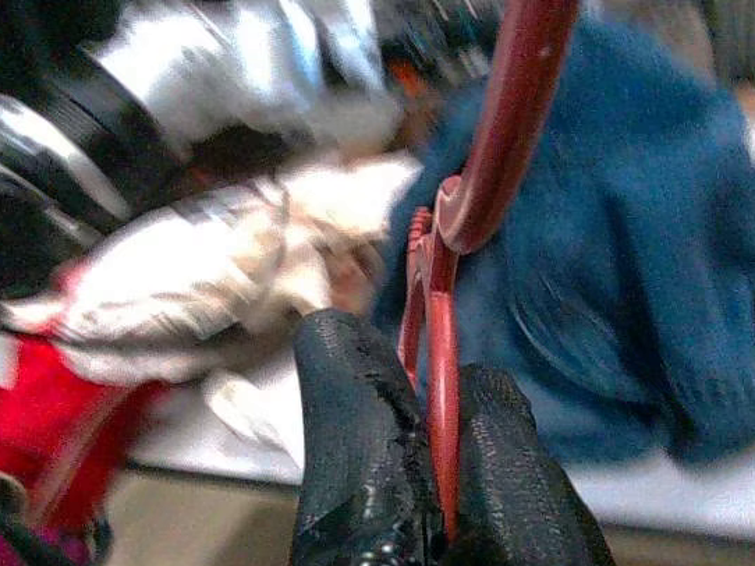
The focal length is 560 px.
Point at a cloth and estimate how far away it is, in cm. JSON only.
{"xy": [647, 292], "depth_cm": 25.2}
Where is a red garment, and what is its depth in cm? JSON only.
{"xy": [52, 432], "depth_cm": 41.2}
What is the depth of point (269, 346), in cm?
49.0
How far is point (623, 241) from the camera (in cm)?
25.9
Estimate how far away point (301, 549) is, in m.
0.058
